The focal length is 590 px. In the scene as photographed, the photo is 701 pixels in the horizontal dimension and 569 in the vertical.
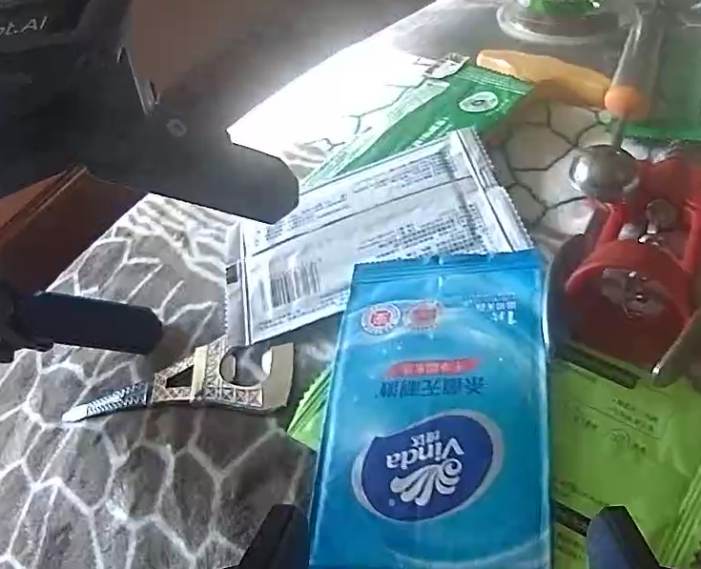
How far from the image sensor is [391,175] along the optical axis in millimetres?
232

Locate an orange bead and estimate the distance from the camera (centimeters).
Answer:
(629, 93), 21.3 centimeters

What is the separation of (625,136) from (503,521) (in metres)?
0.171

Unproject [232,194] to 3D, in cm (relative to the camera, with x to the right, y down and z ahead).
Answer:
(-2.9, -2.2, 13.9)

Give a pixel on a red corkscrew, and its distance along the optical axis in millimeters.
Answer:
[651,258], 145 millimeters

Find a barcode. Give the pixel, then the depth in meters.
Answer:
(296, 284), 0.215 meters

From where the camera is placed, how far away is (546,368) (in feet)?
0.514

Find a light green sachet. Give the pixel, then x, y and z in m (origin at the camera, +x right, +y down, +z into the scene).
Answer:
(643, 458), at (0.075, 0.044, 0.134)

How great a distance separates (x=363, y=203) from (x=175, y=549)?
142mm

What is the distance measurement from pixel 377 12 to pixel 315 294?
85.1 centimetres

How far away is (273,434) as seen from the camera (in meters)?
0.179

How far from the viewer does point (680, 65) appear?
0.245 meters

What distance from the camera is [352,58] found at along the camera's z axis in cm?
35.5

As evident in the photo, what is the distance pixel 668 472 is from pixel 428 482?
0.208 ft

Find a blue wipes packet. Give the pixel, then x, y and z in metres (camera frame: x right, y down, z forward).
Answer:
(434,433), at (0.022, 0.040, 0.154)

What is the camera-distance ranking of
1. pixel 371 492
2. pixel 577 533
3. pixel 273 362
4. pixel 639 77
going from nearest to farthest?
1. pixel 577 533
2. pixel 371 492
3. pixel 273 362
4. pixel 639 77

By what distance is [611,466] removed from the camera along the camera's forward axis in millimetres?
135

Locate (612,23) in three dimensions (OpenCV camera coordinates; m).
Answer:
(0.140, -0.153, 0.286)

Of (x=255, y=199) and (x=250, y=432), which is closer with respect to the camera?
(x=255, y=199)

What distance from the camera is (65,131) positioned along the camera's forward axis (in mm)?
112

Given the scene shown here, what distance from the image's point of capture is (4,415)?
0.231 metres

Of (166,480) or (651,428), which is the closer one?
(651,428)
